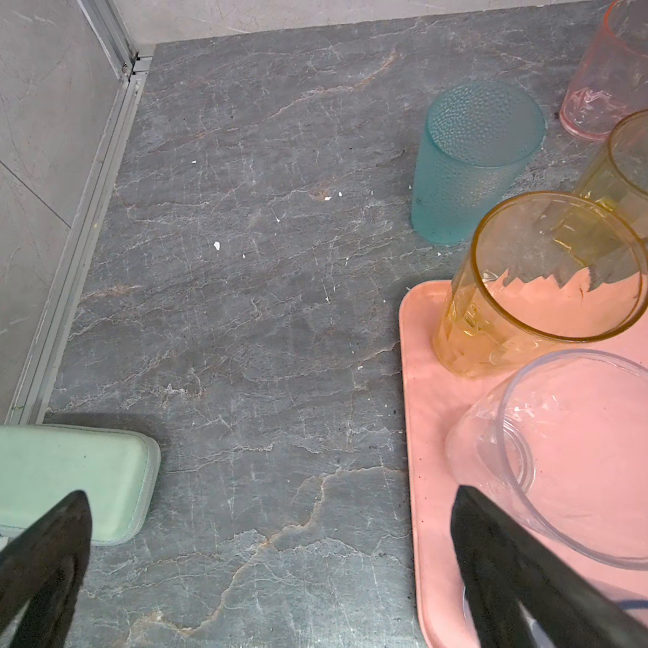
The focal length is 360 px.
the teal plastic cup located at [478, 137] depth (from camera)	0.263 metres
